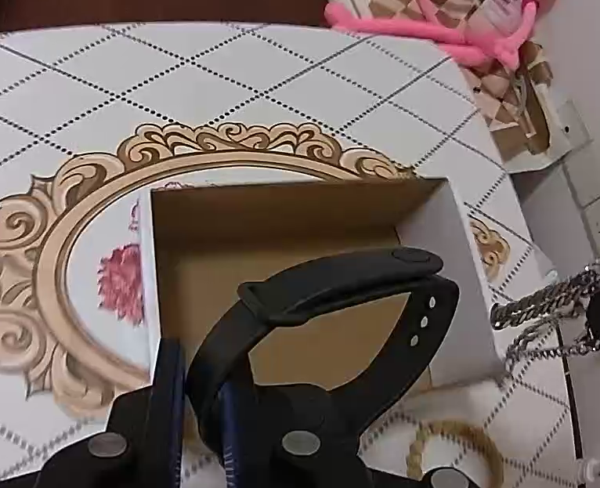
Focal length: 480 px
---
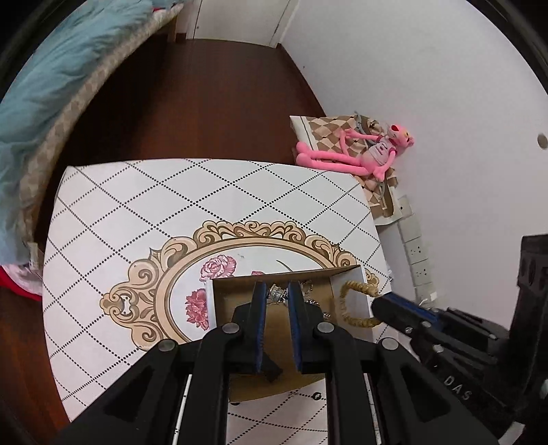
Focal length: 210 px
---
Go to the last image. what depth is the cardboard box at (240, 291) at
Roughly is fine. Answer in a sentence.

Looking through the camera, the cardboard box at (240, 291) is about 250 millimeters away.

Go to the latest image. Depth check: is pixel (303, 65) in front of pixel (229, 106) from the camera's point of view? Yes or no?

No

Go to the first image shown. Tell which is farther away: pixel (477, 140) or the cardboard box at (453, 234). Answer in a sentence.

Seen from the camera, of pixel (477, 140) and the cardboard box at (453, 234) the further one is pixel (477, 140).

